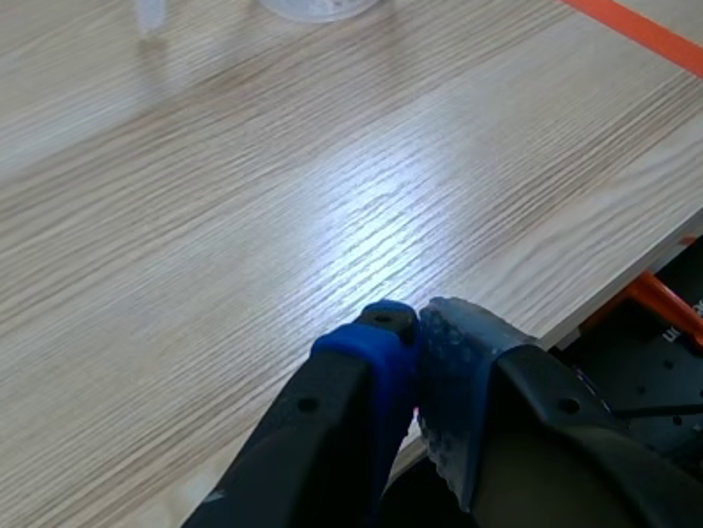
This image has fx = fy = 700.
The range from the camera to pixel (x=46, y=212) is 29.1 cm.
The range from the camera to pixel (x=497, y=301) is 25.4 cm.
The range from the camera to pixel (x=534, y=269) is 26.2 cm.
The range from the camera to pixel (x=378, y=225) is 27.9 cm.
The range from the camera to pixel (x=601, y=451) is 7.7 cm.
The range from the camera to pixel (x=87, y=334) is 25.3 cm.
